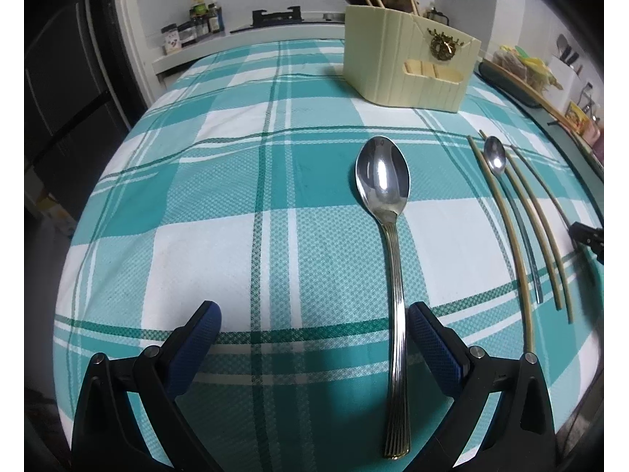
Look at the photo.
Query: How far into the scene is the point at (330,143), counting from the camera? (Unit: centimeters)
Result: Looks like 18.0 centimetres.
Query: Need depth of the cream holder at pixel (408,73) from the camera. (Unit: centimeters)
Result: 18.2 centimetres or so.
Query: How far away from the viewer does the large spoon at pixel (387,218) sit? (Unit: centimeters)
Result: Somewhere near 13.5 centimetres.
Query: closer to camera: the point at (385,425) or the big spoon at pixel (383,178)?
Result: The point at (385,425).
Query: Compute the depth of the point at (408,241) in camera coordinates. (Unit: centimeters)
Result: That's 13.0 centimetres.
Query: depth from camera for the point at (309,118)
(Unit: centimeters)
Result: About 20.2 centimetres from the camera.
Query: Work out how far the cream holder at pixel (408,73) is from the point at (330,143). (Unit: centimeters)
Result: Around 13.9 centimetres, point to point.
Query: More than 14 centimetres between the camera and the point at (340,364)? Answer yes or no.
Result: no
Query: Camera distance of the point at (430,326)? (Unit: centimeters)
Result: That's 8.2 centimetres.
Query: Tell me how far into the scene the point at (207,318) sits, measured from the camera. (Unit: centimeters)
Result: I'd say 9.3 centimetres.
